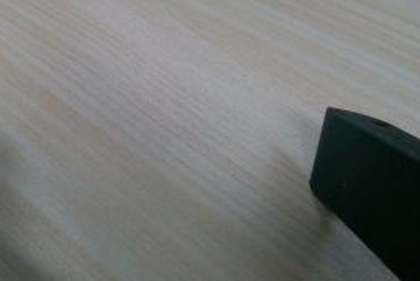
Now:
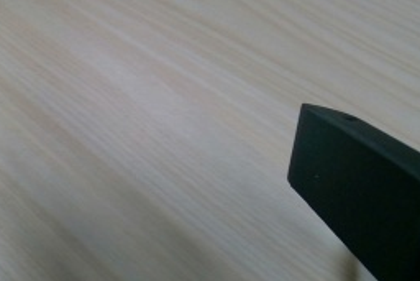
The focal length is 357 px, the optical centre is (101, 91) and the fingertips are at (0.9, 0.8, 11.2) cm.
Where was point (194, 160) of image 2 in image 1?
[231, 124]
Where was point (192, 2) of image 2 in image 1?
out of view
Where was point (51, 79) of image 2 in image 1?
[35, 31]
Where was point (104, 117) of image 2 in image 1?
[106, 75]
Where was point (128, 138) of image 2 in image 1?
[140, 101]
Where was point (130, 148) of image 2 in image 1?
[143, 114]
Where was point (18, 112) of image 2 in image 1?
out of view
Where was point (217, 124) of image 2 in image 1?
[259, 74]
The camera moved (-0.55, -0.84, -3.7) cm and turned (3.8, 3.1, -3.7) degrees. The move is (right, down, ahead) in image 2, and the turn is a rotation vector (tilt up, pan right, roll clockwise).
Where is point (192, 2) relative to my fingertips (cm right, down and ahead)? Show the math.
Same point in image 1: out of view, so can't triangulate
Estimated depth ≈ 18.4 cm
Right of the camera = (x - centre x) · depth / focal length = (192 - 101) · 18.4 / 357 = 4.7 cm
Down from the camera = (y - centre y) · depth / focal length = (2 - 91) · 18.4 / 357 = -4.6 cm
From the fingertips = (right, down, depth) - fingertips = (4.7, -4.6, 18.4) - (0.9, 0.8, 11.2) = (3.8, -5.4, 7.2) cm
If I closed now, would that point be between the fingertips? no
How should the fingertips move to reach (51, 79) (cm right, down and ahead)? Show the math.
Same point in image 1: (35, 31)
Lens distortion: small
Corrected for the turn = (35, 31) rotated by (-3.8, -3.1, 3.7) degrees = (19, 50)
Disparity in x = 19 - 51 = -32 px
Pixels from centre = 19 - 101 = -82 px
Depth = (focal length · move right - pixels from centre · move ahead) / disparity = (357 · (-0.55) - (-82) · (-3.7)) / (-32) = (-196.35 - 303.4) / (-32) = -499.75 / (-32) = 15.6 cm
Right of the camera = (x - centre x) · depth / focal length = (51 - 101) · 15.6 / 357 = -2.2 cm
Down from the camera = (y - centre y) · depth / focal length = (79 - 91) · 15.6 / 357 = -0.5 cm
From the fingertips = (right, down, depth) - fingertips = (-2.2, -0.5, 15.6) - (0.9, 0.8, 11.2) = (-3.1, -1.3, 4.4) cm
If I closed now, would that point be between the fingertips? no
